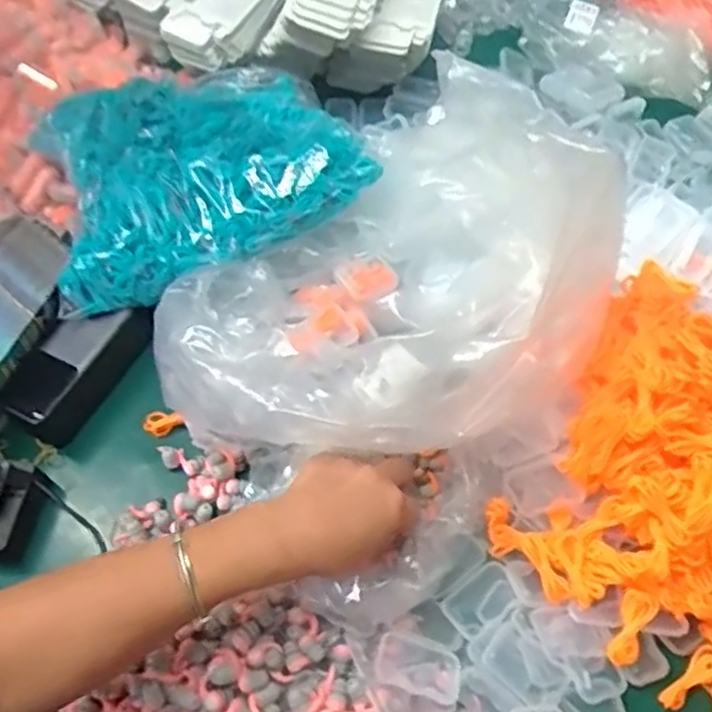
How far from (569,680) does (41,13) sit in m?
0.83

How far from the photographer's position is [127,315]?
2.043ft

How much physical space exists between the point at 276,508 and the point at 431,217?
0.27m

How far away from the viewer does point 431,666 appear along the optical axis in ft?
1.62

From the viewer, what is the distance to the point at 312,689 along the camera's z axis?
0.47m

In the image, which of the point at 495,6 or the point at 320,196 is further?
the point at 495,6

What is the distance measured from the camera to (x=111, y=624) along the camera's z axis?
39.7 centimetres

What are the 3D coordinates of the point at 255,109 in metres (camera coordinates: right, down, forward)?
(-0.094, -0.232, 0.675)

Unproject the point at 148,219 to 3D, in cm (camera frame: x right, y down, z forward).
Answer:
(-17.5, -11.5, 60.5)

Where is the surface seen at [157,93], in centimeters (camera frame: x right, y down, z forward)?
(-18.6, -24.6, 67.3)

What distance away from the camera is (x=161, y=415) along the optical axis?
2.017 ft

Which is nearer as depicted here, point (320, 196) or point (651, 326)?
point (651, 326)

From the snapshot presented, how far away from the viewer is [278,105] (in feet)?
2.27

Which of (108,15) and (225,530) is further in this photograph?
(108,15)

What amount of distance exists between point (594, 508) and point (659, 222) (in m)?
0.24

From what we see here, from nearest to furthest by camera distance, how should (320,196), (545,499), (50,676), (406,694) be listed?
(50,676), (406,694), (545,499), (320,196)

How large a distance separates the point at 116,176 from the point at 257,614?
38.9 centimetres

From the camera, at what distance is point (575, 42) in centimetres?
76.9

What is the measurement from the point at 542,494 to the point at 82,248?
0.42m

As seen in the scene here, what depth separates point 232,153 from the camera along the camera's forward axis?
62.8 centimetres

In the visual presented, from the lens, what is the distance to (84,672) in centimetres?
39.3

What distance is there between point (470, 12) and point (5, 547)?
2.467 ft

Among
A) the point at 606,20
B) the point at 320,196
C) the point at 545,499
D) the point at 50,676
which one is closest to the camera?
the point at 50,676
